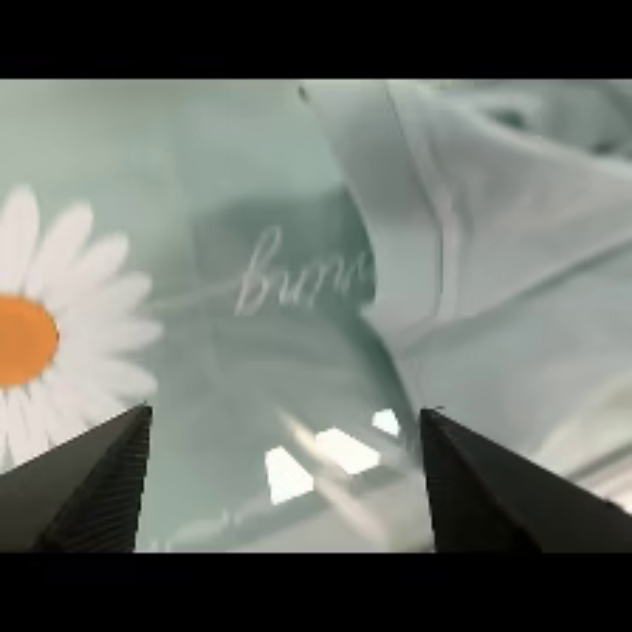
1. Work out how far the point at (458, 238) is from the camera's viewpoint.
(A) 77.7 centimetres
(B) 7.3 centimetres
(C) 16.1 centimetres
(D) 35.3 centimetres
D
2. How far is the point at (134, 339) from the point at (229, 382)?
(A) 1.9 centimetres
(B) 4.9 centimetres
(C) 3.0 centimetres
B
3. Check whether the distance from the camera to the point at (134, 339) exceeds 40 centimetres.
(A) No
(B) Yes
A
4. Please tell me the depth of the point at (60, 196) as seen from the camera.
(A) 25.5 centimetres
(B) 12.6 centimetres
A
